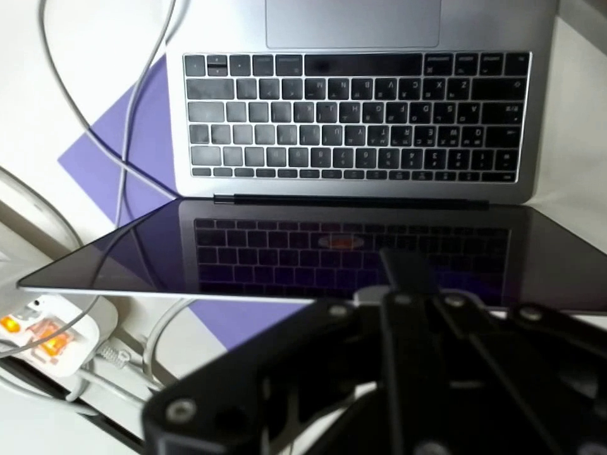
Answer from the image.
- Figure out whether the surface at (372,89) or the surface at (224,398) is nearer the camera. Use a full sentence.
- Of the surface at (224,398) and the surface at (372,89), the one in front from the camera's view is the surface at (224,398).
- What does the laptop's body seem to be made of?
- Grey metal, probably aluminium
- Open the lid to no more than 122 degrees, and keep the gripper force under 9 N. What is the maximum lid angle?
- 122 degrees
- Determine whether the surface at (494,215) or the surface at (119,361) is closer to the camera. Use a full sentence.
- In the depth comparison of the surface at (494,215) and the surface at (119,361), the closer one is the surface at (494,215).
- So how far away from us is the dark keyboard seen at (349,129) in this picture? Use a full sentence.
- From where the picture was taken, the dark keyboard seen at (349,129) is about 38.2 centimeters away.
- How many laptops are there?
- One
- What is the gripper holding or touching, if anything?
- The gripper appears to be at the edge of the laptop's screen, but it's not clear whether it is touching it.
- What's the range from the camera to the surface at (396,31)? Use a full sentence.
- The camera sees the surface at (396,31) at a depth of 36.3 centimeters.
